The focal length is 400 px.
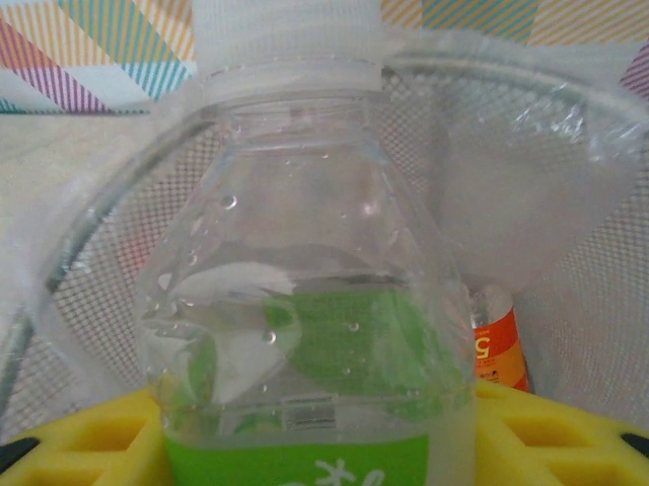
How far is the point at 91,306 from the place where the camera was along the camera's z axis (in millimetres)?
151

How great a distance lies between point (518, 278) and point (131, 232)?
212 mm

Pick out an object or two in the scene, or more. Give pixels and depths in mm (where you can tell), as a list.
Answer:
- orange-labelled bottle [496,348]: 252 mm
- green-labelled bottle [309,333]

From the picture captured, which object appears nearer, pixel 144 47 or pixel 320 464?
pixel 320 464

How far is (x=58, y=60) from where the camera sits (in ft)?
1.558

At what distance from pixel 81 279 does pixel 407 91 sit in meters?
0.140

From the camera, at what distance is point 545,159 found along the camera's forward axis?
14.5cm

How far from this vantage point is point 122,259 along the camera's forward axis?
0.511 ft

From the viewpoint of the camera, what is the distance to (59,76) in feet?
1.668

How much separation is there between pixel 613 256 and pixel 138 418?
0.172 meters

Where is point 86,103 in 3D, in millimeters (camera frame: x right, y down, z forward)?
(-333, -201, 564)

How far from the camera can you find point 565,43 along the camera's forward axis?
329 millimetres

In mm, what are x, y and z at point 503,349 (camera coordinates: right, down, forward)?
(117, 67, 253)

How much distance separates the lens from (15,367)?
14.0 cm

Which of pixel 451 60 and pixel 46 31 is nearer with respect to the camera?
pixel 451 60

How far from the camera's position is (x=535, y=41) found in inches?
13.05

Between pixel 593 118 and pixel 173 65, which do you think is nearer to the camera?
pixel 593 118

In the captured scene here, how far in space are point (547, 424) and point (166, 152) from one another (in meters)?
0.138
